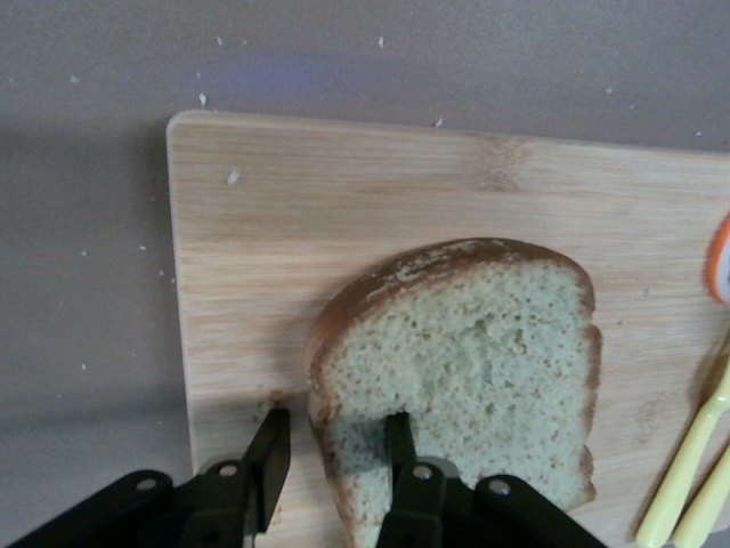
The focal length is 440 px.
lateral offset of the cutting board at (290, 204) from the gripper fingers? No need to be exact. -> left 12 mm
Find the depth of the cutting board. No need to be exact. -> 128 mm
As seen by the hand camera, should the hand move up or down to line up on the cutting board? -> up
